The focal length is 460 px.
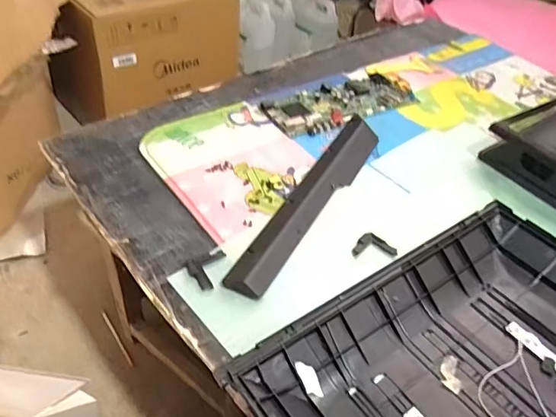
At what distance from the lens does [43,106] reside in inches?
34.43

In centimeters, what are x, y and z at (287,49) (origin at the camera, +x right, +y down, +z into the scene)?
(2.8, -46.6, 134.0)

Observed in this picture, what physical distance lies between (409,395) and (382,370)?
0.031 meters

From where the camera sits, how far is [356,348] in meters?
0.451

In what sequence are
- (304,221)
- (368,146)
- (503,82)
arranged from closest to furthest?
1. (304,221)
2. (368,146)
3. (503,82)

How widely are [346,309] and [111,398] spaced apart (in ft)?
1.389

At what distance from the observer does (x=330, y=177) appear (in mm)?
628

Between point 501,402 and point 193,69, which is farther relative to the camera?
point 193,69

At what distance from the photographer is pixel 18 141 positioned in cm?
79.7

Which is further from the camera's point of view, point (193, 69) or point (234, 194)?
point (193, 69)

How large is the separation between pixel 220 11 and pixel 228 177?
539 millimetres

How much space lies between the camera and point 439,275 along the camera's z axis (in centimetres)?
51.8

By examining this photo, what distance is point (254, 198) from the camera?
60.1cm

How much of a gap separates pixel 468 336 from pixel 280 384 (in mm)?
213

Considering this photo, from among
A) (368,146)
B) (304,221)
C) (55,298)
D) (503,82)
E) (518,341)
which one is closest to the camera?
(518,341)

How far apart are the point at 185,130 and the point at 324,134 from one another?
214mm

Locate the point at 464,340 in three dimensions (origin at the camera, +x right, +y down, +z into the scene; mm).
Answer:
(194, 137, 477)

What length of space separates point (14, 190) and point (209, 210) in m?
0.460

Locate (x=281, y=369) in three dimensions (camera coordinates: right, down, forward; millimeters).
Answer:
(3, 145, 414)

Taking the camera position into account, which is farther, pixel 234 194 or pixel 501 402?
pixel 234 194

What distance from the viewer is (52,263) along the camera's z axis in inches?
33.18

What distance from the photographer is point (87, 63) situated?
0.914m

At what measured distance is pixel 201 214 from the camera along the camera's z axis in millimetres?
575
